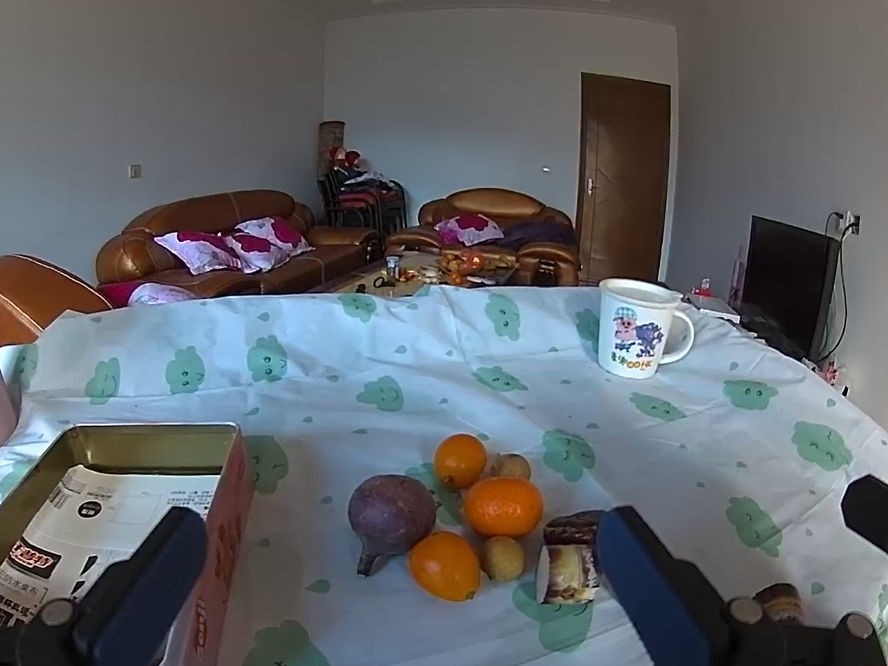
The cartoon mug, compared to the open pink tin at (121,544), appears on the right side in the image.
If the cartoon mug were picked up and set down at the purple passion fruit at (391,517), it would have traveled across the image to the left.
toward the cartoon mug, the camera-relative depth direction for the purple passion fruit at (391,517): farther
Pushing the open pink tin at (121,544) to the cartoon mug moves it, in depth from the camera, farther
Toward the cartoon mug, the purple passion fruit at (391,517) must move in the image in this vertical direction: up.
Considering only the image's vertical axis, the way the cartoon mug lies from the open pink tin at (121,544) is up.
